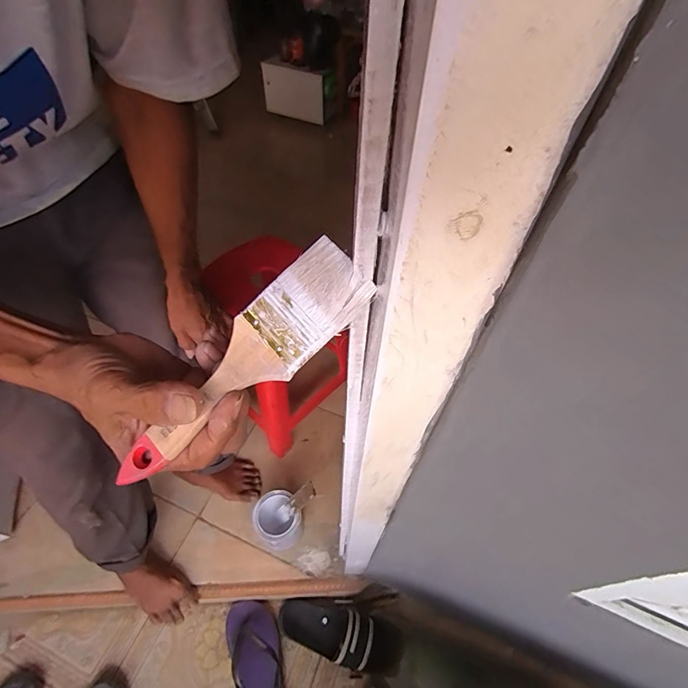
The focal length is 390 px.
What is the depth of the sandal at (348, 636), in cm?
85.0
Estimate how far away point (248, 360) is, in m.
0.205
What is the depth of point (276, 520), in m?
0.854
